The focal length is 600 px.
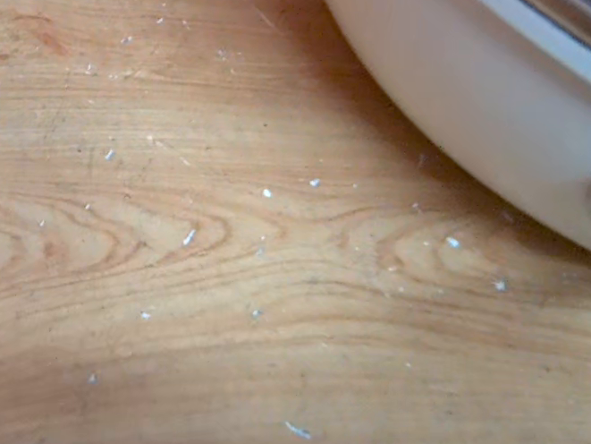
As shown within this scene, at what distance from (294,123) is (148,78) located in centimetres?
5.4

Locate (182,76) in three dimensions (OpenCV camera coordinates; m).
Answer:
(-0.041, -0.049, 0.213)

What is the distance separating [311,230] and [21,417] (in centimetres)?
10.4

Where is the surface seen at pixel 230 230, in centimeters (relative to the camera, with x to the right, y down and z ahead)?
(-2.1, 0.2, 18.9)

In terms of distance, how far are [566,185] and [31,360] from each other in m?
0.137

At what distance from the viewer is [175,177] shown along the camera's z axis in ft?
0.624

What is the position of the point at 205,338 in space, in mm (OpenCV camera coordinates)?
(-26, 30, 168)

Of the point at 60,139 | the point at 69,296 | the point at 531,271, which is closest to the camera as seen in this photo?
the point at 69,296

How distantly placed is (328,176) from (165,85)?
6.3 cm

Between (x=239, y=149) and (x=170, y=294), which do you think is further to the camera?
(x=239, y=149)

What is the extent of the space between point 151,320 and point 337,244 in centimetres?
6.7

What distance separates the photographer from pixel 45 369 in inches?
5.70

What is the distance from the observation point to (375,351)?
7.42 inches

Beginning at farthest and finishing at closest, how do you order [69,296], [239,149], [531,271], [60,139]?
[531,271], [239,149], [60,139], [69,296]

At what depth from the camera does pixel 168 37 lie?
8.68 inches

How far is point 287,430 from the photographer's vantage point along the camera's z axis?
165 mm

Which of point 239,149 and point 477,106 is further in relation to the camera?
point 239,149

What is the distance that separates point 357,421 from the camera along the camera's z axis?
175mm

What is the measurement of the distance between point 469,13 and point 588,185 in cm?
4.7

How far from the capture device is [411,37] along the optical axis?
0.168 meters

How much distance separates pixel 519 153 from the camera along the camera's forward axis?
0.558ft

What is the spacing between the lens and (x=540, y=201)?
0.182m

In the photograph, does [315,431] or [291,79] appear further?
[291,79]
